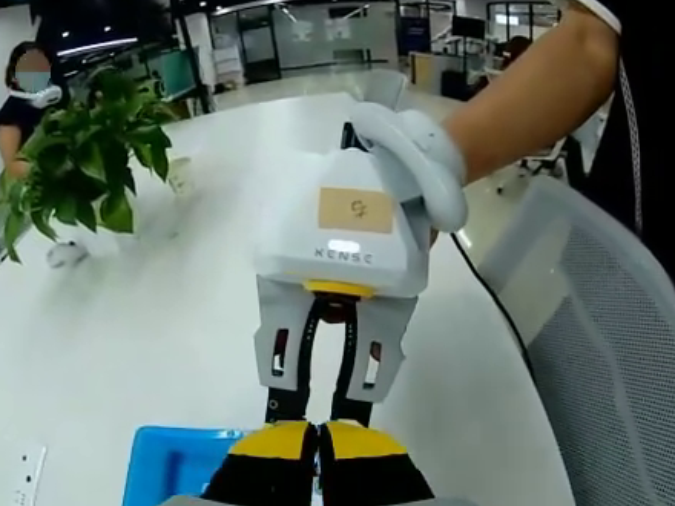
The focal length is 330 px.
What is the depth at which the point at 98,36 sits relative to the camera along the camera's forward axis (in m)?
3.227

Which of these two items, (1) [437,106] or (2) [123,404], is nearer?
(2) [123,404]

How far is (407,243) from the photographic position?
0.109 m

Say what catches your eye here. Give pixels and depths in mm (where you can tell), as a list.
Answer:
- container (163, 469): 217 mm
- mesh chair (631, 365)

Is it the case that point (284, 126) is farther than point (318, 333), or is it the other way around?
point (284, 126)

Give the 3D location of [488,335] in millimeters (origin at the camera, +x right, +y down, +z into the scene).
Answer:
(175, 91, 335)

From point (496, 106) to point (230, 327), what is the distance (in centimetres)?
36.0

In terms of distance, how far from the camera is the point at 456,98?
4.264 metres

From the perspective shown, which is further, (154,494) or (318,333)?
(318,333)

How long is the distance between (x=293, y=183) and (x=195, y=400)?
0.286 m

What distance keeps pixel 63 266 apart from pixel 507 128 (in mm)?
786

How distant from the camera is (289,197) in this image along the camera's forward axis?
0.366 ft

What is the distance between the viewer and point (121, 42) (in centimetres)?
356.6

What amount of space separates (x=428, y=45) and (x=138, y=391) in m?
6.431

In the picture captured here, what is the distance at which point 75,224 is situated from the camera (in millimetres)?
361

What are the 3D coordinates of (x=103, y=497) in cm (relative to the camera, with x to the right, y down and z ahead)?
(-23.1, 24.2, 18.8)

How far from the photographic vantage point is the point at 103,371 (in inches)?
12.40

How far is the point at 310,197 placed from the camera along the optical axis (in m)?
0.110
